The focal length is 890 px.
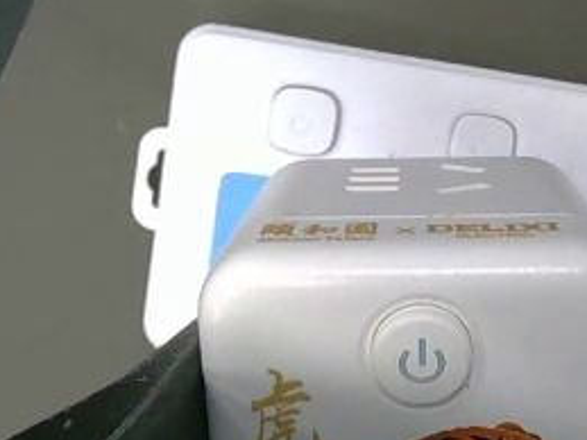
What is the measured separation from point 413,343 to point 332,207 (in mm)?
27

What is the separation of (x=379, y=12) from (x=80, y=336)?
117 millimetres

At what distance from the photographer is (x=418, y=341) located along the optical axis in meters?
0.11

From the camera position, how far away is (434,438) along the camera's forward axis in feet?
0.37

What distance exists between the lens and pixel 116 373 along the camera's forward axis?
0.822 ft

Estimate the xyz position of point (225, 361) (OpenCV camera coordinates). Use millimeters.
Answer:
(-8, 18, 115)

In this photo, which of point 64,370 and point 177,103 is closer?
point 177,103

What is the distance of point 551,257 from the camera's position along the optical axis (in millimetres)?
109

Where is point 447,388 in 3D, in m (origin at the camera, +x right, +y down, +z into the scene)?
(0.020, 0.021, 0.111)

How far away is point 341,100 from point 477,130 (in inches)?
1.27

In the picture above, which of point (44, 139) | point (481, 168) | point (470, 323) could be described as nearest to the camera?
point (470, 323)

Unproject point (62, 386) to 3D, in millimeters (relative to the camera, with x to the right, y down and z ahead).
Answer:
(-61, 45, 252)

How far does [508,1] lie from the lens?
22.9cm

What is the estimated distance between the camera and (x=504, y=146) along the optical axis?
203 millimetres

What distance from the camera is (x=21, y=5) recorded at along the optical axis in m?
0.25

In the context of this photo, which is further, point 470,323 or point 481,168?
point 481,168

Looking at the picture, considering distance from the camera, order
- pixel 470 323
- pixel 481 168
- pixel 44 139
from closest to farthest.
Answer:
pixel 470 323, pixel 481 168, pixel 44 139

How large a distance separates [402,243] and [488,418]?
25mm

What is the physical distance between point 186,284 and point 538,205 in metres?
0.11

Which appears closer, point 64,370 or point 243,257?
point 243,257

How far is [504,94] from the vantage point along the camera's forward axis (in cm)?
20.2

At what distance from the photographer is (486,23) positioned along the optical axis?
0.23m

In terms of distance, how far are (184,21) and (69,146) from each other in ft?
0.15
